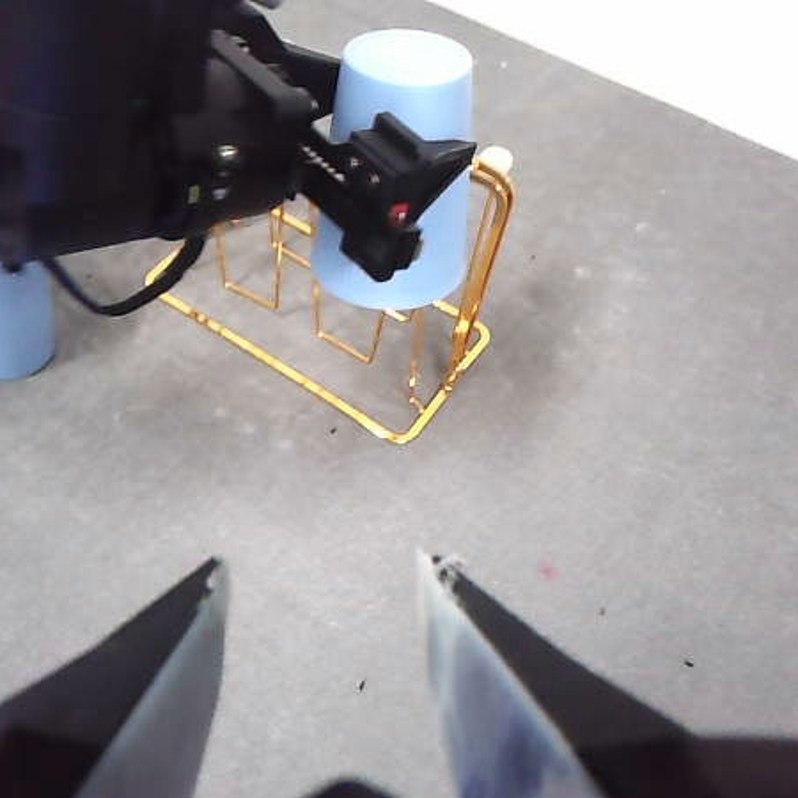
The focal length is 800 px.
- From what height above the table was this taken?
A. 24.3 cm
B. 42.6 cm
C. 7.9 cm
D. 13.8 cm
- B. 42.6 cm
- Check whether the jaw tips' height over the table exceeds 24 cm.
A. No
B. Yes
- B. Yes
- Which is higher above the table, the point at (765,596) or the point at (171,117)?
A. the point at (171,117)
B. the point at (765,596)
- A. the point at (171,117)
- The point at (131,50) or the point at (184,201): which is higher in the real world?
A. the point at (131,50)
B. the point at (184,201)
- A. the point at (131,50)
